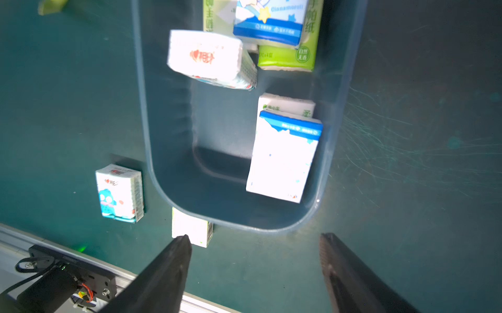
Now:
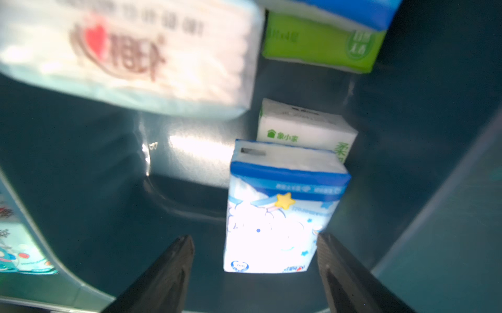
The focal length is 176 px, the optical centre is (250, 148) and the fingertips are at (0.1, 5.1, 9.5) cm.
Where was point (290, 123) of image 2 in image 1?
[274, 99]
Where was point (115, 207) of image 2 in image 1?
[179, 156]
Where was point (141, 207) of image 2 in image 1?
[190, 163]
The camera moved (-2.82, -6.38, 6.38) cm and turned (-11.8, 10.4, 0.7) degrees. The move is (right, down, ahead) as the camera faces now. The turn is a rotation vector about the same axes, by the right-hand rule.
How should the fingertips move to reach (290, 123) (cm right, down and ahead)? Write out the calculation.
In image 1: (274, 99)
Lens distortion: small
Without the rotation = (274, 99) rotated by (11.8, -10.4, -0.7) degrees = (242, 57)
Disparity in y = 57 − 123 = -66 px
Pixels from centre = 57 − 148 = -91 px
Depth = (focal length × move down − pixels from centre × move ahead) ÷ disparity = (176 × (-6.38) − (-91) × 6.38) ÷ (-66) = (-1122.88 − (-580.58)) ÷ (-66) = -542.3 ÷ (-66) = 8.2 cm
Right of the camera = (x − centre x) × depth ÷ focal length = (290 − 250) × 8.2 ÷ 176 = 1.9 cm
Down from the camera = (y − centre y) × depth ÷ focal length = (123 − 148) × 8.2 ÷ 176 = -1.2 cm
From the fingertips = (right, down, depth) − fingertips = (1.9, -1.2, 8.2) − (0.1, 5.1, 9.5) = (1.8, -6.3, -1.3) cm
Is that point where the fingertips would close? no
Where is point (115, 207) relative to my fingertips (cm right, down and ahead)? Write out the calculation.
In image 1: (179, 156)
Lens distortion: small
Without the rotation = (179, 156) rotated by (11.8, -10.4, -0.7) degrees = (137, 120)
Disparity in y = 120 − 207 = -87 px
Pixels from centre = 120 − 148 = -28 px
Depth = (focal length × move down − pixels from centre × move ahead) ÷ disparity = (176 × (-6.38) − (-28) × 6.38) ÷ (-87) = (-1122.88 − (-178.64)) ÷ (-87) = -944.24 ÷ (-87) = 10.9 cm
Right of the camera ≈ -8.4 cm
Down from the camera ≈ 3.4 cm
From the fingertips = (right, down, depth) − fingertips = (-8.4, 3.4, 10.9) − (0.1, 5.1, 9.5) = (-8.5, -1.7, 1.4) cm
Is that point where the fingertips would close? no
